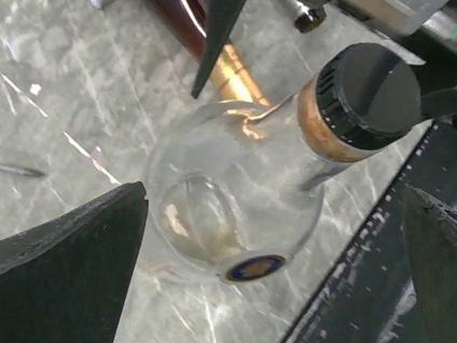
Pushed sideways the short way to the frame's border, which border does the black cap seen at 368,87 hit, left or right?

right

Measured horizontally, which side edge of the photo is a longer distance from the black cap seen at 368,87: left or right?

left

